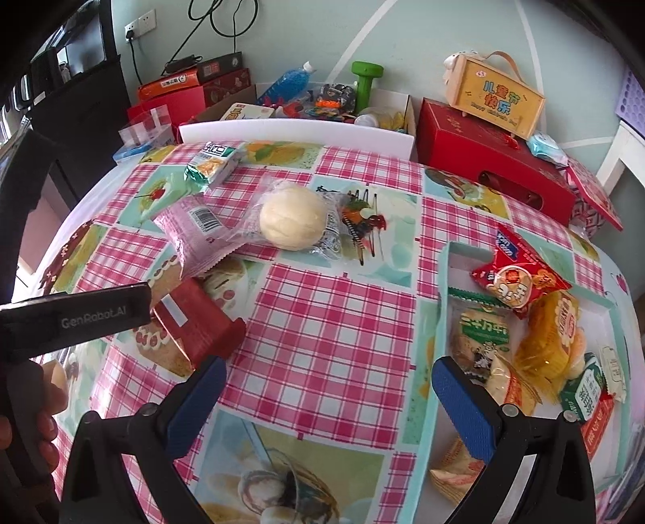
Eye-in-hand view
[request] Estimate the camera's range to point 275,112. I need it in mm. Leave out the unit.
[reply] 420
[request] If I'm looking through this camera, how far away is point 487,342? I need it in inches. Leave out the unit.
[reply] 5.9
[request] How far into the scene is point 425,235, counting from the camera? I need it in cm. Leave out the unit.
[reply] 22.9
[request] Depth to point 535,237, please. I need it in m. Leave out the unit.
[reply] 0.225
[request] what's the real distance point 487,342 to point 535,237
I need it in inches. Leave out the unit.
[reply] 7.5
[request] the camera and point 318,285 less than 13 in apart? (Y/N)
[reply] Y
